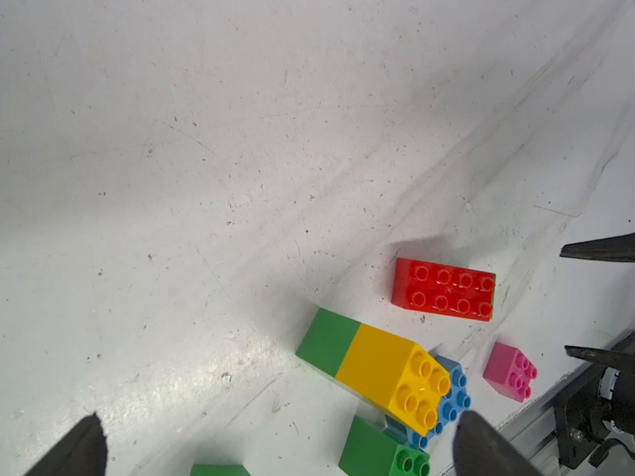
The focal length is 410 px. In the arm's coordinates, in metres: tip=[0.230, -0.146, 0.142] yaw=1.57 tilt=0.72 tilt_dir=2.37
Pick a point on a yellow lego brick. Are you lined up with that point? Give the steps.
Yellow lego brick: at (391, 372)
Spot straight below the gripper: (131, 315)
Offset right in the picture ~ 0.101 m
Offset up in the picture ~ -0.023 m
Picture right, in the arm's axes = (cos(yaw), sin(yaw)) = (cos(1.57), sin(1.57)) = (0.001, 1.000)
Picture up, in the arm's axes = (-sin(yaw), cos(yaw)) = (-1.000, 0.001)
Move = offset right * picture right + offset up * picture up = 0.101 * (0.001, 1.000) + (-0.023) * (-1.000, 0.001) = (0.023, 0.101) m
Target = tip + move = (0.230, -0.146) + (0.023, 0.101) = (0.253, -0.045) m
Distance to move = sqrt(0.023**2 + 0.101**2) = 0.104 m
Lined up (within 0.02 m)? 0.104 >= 0.02, so no
